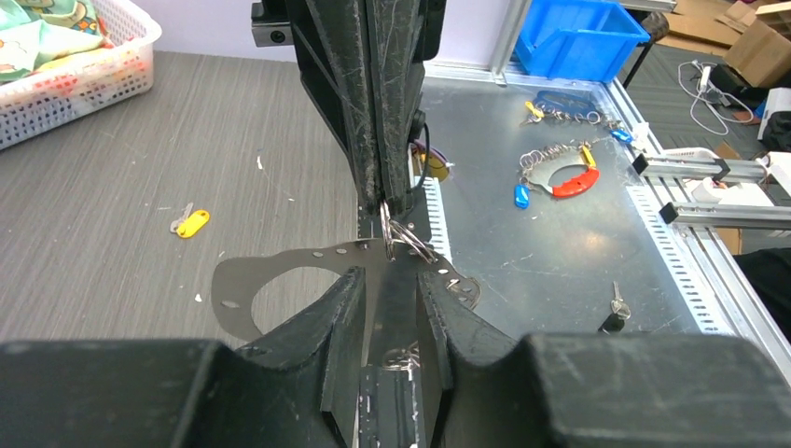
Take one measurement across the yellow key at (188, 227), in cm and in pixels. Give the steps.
Real span ≈ 4.6 cm
Edge pixels: (180, 236), (205, 211)
Span in pixels = √((205 − 180)² + (236 − 211)²) = 35 px
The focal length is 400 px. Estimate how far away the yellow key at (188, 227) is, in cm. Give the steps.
Distance from the camera = focal length × real span / span in pixels = 400 × 4.6 / 35 = 52.6 cm
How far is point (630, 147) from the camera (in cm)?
76.9
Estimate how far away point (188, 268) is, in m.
0.501
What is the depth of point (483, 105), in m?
0.789
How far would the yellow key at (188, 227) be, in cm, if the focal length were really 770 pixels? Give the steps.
Distance from the camera = focal length × real span / span in pixels = 770 × 4.6 / 35 = 101.2 cm
